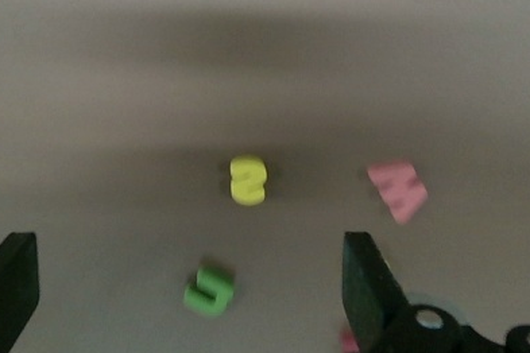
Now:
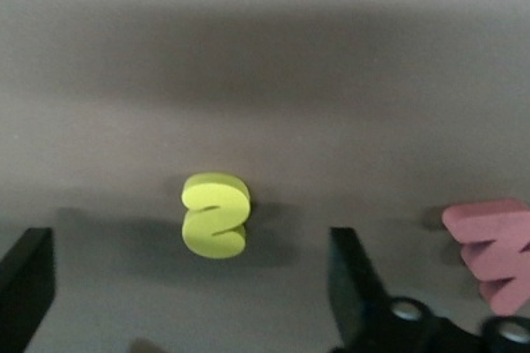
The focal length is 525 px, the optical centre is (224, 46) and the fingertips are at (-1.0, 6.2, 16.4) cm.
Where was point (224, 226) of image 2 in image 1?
[254, 187]
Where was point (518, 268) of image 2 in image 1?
[407, 198]
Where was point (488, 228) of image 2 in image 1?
[390, 177]
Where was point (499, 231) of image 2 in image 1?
[396, 178]
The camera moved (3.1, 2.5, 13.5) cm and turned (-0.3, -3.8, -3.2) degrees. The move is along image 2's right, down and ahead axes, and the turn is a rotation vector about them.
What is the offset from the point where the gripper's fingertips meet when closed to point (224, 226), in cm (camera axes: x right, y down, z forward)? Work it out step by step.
Same point in image 1: (254, 187)
Lens distortion: small
Corrected for the turn = (254, 187) rotated by (0.3, 3.8, 3.2) degrees = (281, 187)
Shift in x = 281 - 224 = 57 px
Pixels from centre = 281 - 224 = 57 px
Depth = (focal length × move right - pixels from centre × move ahead) / shift = (525 × 3.1 - 57 × 13.5) / 57 = (1627.5 - 769.5) / 57 = 858 / 57 = 15.1 cm
Right of the camera = (x - centre x) × depth / focal length = (224 - 224) × 15.1 / 525 = 0.0 cm
Down from the camera = (y - centre y) × depth / focal length = (226 - 46) × 15.1 / 525 = 5.2 cm
Offset = (right, down, depth) - fingertips = (0.0, 5.2, 15.1) - (-1.0, 6.2, 16.4) = (1.0, -1.0, -1.3) cm
Would closing now pinch that exact spot? maybe
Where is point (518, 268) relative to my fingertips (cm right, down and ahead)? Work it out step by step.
Same point in image 1: (407, 198)
Lens distortion: small
Corrected for the turn = (407, 198) rotated by (0.3, 3.8, 3.2) degrees = (438, 210)
Shift in x = 438 - 518 = -80 px
Pixels from centre = 438 - 224 = 214 px
Depth = (focal length × move right - pixels from centre × move ahead) / shift = (525 × 3.1 - 214 × 13.5) / (-80) = (1627.5 - 2889) / (-80) = -1261.5 / (-80) = 15.8 cm
Right of the camera ≈ 9.0 cm
Down from the camera ≈ 6.8 cm
Offset = (right, down, depth) - fingertips = (9.0, 6.8, 15.8) - (-1.0, 6.2, 16.4) = (10.0, 0.6, -0.6) cm
Would closing now pinch that exact spot? no
